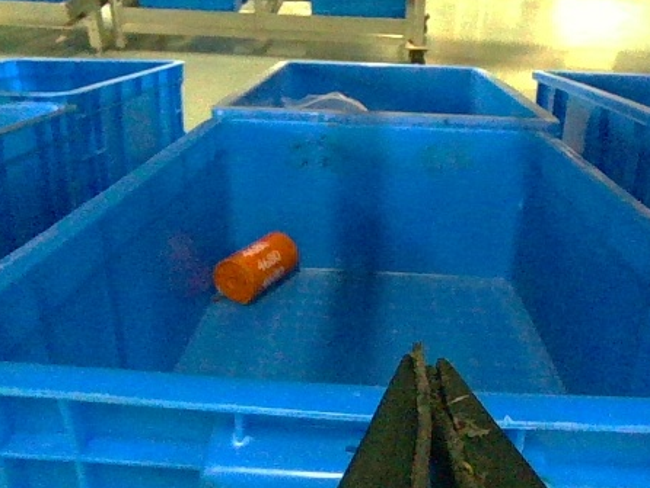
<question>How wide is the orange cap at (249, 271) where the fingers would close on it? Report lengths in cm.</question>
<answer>4.2cm</answer>
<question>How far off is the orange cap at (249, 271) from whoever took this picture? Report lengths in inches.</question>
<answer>21.0in</answer>
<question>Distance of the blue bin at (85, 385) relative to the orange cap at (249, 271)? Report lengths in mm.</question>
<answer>360mm</answer>
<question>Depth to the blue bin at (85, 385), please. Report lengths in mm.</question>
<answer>174mm</answer>
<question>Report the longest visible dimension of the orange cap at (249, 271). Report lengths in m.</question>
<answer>0.090m</answer>
